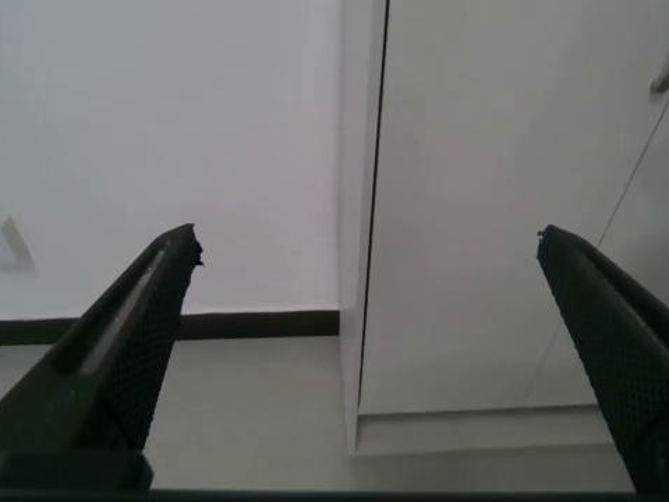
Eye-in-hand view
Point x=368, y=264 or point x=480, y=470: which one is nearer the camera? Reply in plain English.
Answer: Point x=368, y=264 is the nearer one.
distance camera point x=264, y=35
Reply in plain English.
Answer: Estimated at 49.9 cm.
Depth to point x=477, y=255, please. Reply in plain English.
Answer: Roughly 40.7 cm from the viewpoint.
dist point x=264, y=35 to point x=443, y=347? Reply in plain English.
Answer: Best guess: 39.7 cm.
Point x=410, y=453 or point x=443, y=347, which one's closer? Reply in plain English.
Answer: The closer one is point x=443, y=347.
